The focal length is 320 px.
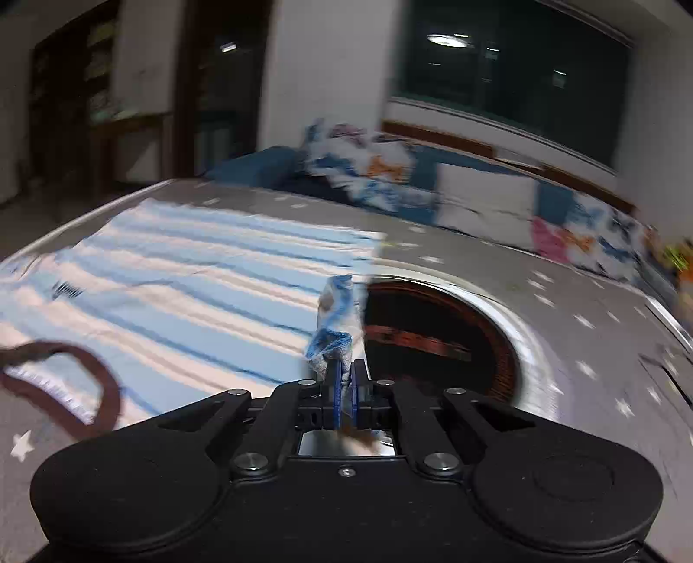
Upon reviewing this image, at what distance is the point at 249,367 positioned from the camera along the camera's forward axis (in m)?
0.237

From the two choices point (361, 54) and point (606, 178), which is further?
point (606, 178)

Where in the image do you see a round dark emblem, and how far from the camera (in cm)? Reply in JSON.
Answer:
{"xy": [432, 338], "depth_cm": 31.5}

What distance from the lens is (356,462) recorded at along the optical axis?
58 mm

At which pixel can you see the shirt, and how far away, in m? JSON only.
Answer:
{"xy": [195, 286], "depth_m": 0.311}

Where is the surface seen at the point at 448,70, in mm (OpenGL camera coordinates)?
(801, 1740, -2052)

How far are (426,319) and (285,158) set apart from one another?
1.534 meters

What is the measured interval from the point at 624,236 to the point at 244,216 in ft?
6.639

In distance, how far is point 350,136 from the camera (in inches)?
64.97

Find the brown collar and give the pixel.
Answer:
(65, 382)

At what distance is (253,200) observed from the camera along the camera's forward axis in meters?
0.578

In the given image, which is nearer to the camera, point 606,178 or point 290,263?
point 290,263

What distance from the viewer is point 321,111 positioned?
1846 mm

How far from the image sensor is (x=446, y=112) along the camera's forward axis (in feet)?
6.799

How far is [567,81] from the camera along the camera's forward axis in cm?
180.4

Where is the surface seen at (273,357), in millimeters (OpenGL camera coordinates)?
(-60, -54, -252)

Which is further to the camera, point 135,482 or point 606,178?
point 606,178

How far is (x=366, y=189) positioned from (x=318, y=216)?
119.8cm

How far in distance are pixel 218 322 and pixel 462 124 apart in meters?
2.402

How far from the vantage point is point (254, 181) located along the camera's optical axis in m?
1.349
